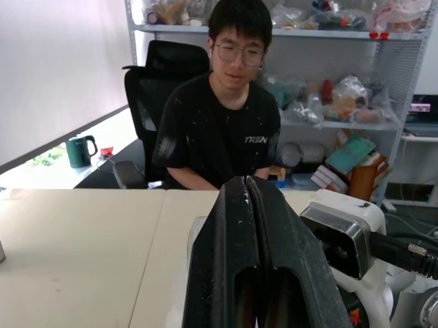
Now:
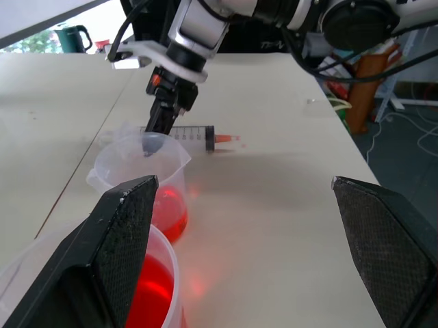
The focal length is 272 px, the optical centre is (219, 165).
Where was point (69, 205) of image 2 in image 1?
out of view
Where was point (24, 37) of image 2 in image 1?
[38, 156]
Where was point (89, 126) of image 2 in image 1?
[122, 304]
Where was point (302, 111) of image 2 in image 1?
hidden
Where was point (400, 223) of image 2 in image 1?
on the gripper
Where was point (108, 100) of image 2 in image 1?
[138, 260]
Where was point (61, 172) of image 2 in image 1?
out of view
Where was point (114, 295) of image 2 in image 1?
on the gripper
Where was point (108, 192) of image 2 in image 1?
on the gripper
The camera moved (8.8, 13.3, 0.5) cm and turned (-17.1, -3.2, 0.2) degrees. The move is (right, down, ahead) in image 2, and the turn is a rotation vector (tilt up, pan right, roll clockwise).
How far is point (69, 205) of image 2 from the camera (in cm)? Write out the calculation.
Match in image 1: out of view, so can't triangulate
Estimated depth ~ 29.5 cm
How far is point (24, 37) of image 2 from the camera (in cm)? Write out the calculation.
Match in image 1: (38, 156)
Lens distortion: too large to triangulate
Estimated depth ~ 91.5 cm
